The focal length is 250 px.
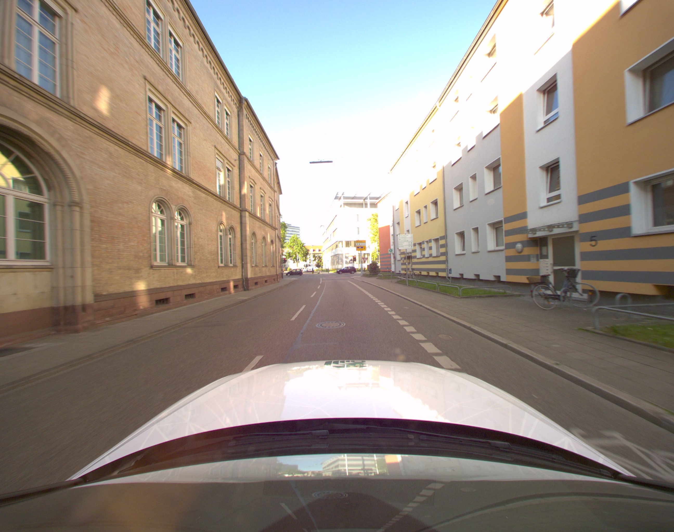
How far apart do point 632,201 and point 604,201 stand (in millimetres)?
623

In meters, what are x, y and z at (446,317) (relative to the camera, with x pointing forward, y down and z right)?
(7.24, 1.51, 3.01)

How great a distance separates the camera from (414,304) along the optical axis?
9779mm

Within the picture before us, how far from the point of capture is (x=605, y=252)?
22.8 ft

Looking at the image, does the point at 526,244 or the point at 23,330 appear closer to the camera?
the point at 23,330

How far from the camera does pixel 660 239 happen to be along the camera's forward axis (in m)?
5.76

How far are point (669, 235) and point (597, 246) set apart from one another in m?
1.56

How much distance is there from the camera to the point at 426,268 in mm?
20513

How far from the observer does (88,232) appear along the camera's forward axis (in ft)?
23.0

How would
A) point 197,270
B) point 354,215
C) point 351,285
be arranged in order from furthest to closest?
point 354,215
point 351,285
point 197,270

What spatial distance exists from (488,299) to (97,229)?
1296cm

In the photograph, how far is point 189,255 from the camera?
12137mm

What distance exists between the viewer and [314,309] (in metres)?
8.91

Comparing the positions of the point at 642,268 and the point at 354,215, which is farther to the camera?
the point at 354,215

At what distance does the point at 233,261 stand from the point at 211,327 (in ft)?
36.8

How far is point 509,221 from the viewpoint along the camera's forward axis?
1072cm

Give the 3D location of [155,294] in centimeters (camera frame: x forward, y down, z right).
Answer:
(953, 113, -703)

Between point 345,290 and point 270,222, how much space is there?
47.4 ft

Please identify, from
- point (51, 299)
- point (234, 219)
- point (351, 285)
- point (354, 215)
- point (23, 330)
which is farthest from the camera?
point (354, 215)

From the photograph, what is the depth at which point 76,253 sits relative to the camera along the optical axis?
6.76 metres

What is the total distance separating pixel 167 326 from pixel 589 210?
12726 millimetres

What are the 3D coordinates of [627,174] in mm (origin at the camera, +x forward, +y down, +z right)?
(6374, -2246, 7227)

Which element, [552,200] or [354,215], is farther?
[354,215]
